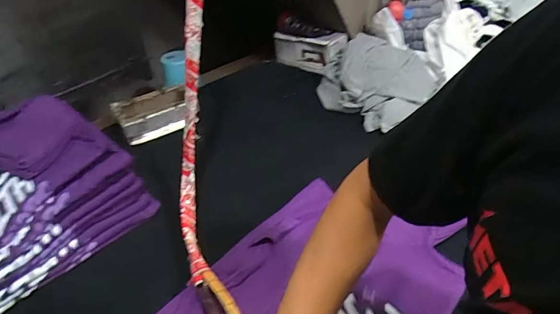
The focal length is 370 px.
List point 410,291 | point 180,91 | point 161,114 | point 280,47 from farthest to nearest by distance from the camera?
point 280,47
point 180,91
point 161,114
point 410,291

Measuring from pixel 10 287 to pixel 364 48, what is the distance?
1054 mm

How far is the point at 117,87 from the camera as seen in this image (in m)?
1.471

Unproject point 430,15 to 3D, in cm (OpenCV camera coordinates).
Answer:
(52.8, -49.9, 130.6)

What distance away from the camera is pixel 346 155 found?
42.10 inches

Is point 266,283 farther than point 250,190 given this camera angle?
No

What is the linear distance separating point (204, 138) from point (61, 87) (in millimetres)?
639

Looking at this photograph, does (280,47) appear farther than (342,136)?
Yes

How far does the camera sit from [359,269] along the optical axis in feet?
1.443

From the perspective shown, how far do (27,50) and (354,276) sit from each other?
4.454 ft

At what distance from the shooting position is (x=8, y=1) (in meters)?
1.060

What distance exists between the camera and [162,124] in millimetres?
1026

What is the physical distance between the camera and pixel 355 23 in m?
1.389

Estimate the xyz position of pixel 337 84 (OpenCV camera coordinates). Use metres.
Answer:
(0.183, -0.230, 1.178)

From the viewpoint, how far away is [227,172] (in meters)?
1.063

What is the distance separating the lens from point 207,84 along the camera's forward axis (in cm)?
129.8

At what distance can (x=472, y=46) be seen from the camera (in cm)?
123.6

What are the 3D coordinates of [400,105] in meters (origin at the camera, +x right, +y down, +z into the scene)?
(0.344, -0.149, 1.065)

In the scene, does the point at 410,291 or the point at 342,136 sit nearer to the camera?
the point at 410,291

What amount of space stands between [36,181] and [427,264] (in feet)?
2.385

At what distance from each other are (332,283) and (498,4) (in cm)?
142.8

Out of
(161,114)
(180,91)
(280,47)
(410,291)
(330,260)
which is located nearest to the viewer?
(330,260)

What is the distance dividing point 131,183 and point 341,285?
512 millimetres
